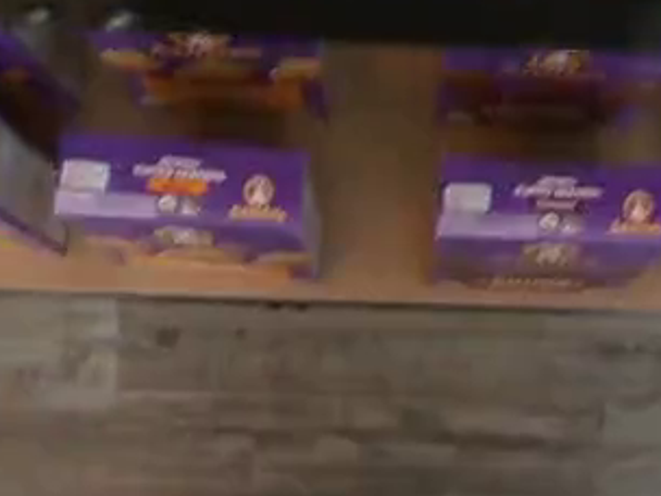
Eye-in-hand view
Looking at this photo, is the spot at [229, 366] farther from the camera than the spot at [551, 85]? Answer yes or no. Answer: Yes.
From the camera, how far is the spot at [348, 418], in cm? Answer: About 99.8 cm.
For this image, determine the depth of the spot at [609, 484]. I need it in cm. Answer: About 98.0 cm.
How much distance separates the camera from the spot at [314, 318], in cm? Answer: About 101.2 cm.
How far is the spot at [92, 64] to the spot at [229, 366], in cm? Answer: About 24.1 cm.
Need depth of the spot at [605, 434] from the camera. I need it in cm. Answer: About 98.7 cm.
Next, the distance between the spot at [551, 85] and the spot at [609, 484]. I need it in cm. Answer: About 32.1 cm.
